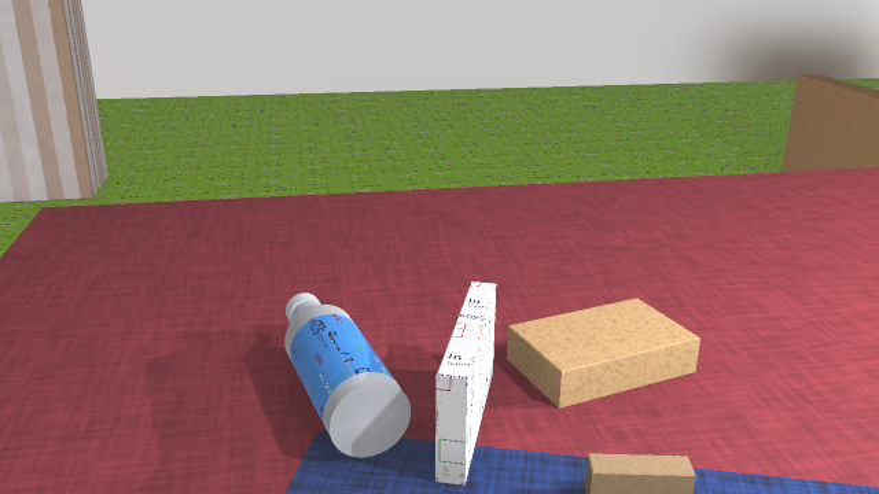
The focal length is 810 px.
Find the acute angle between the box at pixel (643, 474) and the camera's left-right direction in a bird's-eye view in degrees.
2 degrees
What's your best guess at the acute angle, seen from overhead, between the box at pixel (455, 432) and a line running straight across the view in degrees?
79 degrees
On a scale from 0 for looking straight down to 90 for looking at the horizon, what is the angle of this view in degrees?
68 degrees
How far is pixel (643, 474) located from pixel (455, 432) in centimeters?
11.7 cm
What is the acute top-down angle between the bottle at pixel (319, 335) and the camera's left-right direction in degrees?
67 degrees
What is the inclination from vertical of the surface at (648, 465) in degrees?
89 degrees
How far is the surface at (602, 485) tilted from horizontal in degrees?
90 degrees
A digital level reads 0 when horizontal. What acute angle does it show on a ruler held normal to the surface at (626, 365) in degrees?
0 degrees
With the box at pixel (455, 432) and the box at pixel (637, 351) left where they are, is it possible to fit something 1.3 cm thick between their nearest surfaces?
Yep
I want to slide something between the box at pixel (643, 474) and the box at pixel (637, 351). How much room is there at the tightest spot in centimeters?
9.2 cm
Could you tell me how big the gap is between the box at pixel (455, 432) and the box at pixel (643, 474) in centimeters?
7.6 cm
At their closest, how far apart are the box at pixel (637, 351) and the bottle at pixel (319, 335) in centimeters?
11.8 cm
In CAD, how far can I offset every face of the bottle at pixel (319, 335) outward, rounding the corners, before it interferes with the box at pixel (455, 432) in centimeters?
2.4 cm
